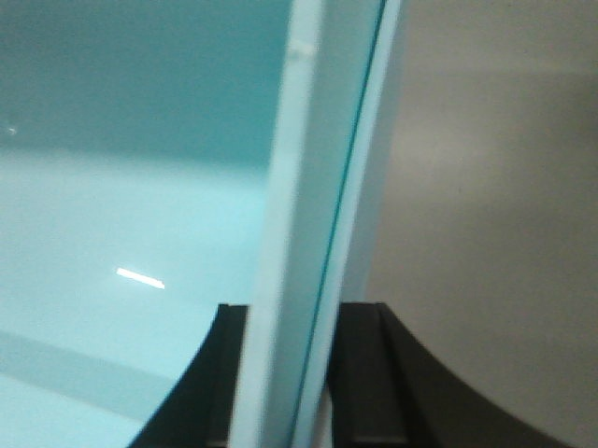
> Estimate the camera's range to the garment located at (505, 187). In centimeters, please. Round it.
I don't see the garment anywhere in the frame.
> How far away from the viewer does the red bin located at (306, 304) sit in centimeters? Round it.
I don't see a red bin.
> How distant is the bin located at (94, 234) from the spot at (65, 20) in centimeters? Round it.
The distance is about 10 cm.
